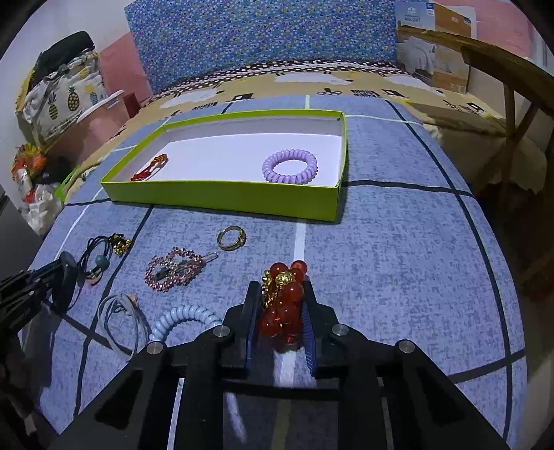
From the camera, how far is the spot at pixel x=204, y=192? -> 169 millimeters
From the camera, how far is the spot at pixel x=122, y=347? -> 108 millimeters
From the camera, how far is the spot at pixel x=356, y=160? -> 210 millimeters
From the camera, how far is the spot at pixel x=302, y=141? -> 248 millimeters
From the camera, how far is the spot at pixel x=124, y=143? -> 384 millimeters
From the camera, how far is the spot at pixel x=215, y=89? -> 858 millimeters
